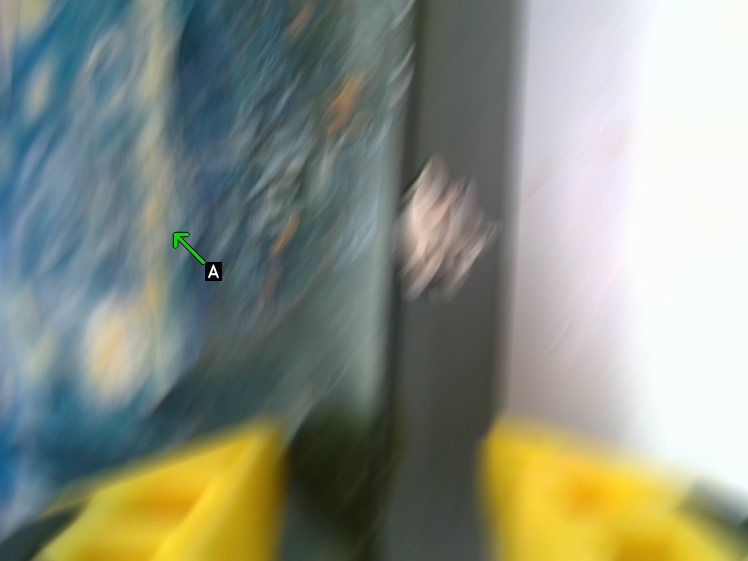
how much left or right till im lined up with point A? Left: 0.050 metres.
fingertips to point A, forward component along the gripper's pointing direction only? 0.035 metres.
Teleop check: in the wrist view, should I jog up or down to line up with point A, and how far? Up: 0.033 metres.
